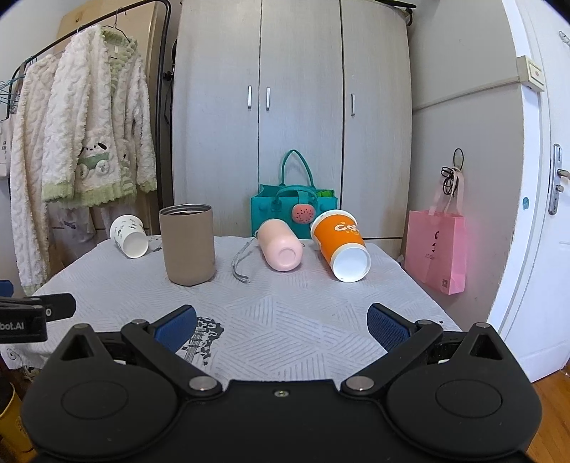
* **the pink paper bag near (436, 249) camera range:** 824 millimetres
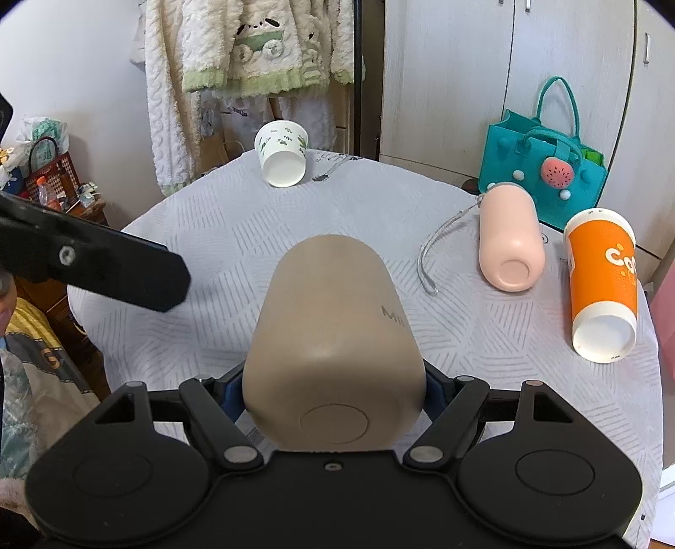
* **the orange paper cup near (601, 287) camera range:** 176 millimetres
